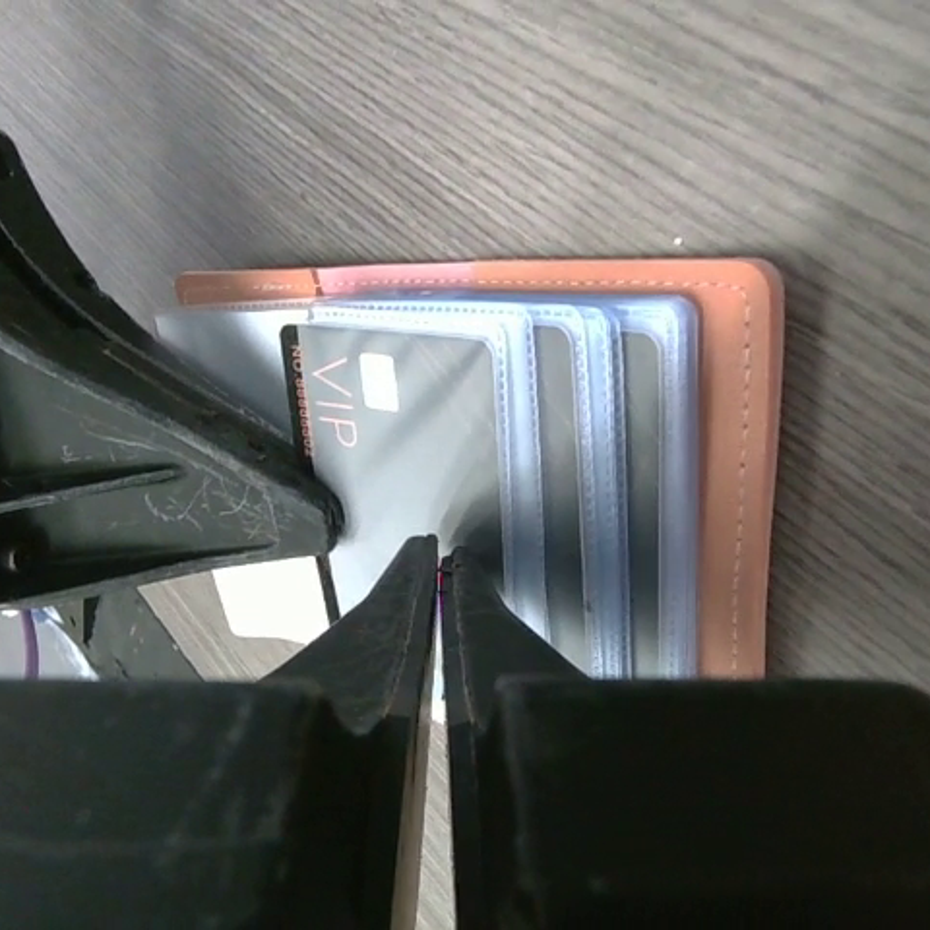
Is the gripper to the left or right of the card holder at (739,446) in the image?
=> Left
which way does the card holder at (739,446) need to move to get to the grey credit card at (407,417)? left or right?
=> Left
